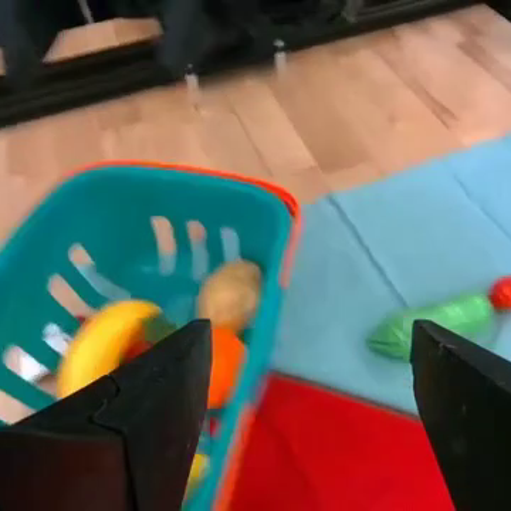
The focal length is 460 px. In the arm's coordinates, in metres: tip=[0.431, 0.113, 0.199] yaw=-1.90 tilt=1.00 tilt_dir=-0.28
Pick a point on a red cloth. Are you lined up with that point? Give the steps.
Red cloth: at (338, 456)
Spot straight below the gripper: (318, 498)
Offset right in the picture ~ 0.013 m
Offset up in the picture ~ 0.023 m
Picture right, in the arm's axes = (cos(yaw), sin(yaw)) = (cos(-1.90), sin(-1.90)) = (-0.323, -0.946)
Picture up, in the arm's axes = (-sin(yaw), cos(yaw)) = (0.946, -0.323)
Move = offset right * picture right + offset up * picture up = 0.013 * (-0.323, -0.946) + 0.023 * (0.946, -0.323) = (0.018, -0.020) m
Goal = tip + move = (0.431, 0.113) + (0.018, -0.020) = (0.449, 0.093) m
Length of the move = sqrt(0.018**2 + (-0.020)**2) = 0.027 m
Lined up (within 0.02 m)? 0.027 >= 0.02, so no
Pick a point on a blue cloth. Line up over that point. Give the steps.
Blue cloth: at (413, 239)
Spot straight below the gripper: (318, 498)
Offset right in the picture ~ 0.090 m
Offset up in the picture ~ 0.189 m
Picture right, in the arm's axes = (cos(yaw), sin(yaw)) = (cos(-1.90), sin(-1.90)) = (-0.323, -0.946)
Picture up, in the arm's axes = (-sin(yaw), cos(yaw)) = (0.946, -0.323)
Move = offset right * picture right + offset up * picture up = 0.090 * (-0.323, -0.946) + 0.189 * (0.946, -0.323) = (0.150, -0.146) m
Goal = tip + move = (0.431, 0.113) + (0.150, -0.146) = (0.581, -0.033) m
Length of the move = sqrt(0.150**2 + (-0.146)**2) = 0.209 m
Lined up already (within 0.02 m)? 0.209 >= 0.02, so no
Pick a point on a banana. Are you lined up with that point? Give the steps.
Banana: at (127, 324)
Spot straight below the gripper: (318, 498)
Offset right in the picture ~ -0.120 m
Offset up in the picture ~ 0.102 m
Picture right, in the arm's axes = (cos(yaw), sin(yaw)) = (cos(-1.90), sin(-1.90)) = (-0.323, -0.946)
Picture up, in the arm's axes = (-sin(yaw), cos(yaw)) = (0.946, -0.323)
Move = offset right * picture right + offset up * picture up = -0.120 * (-0.323, -0.946) + 0.102 * (0.946, -0.323) = (0.135, 0.081) m
Goal = tip + move = (0.431, 0.113) + (0.135, 0.081) = (0.566, 0.194) m
Length of the move = sqrt(0.135**2 + 0.081**2) = 0.157 m
Lined up (within 0.02 m)? 0.157 >= 0.02, so no
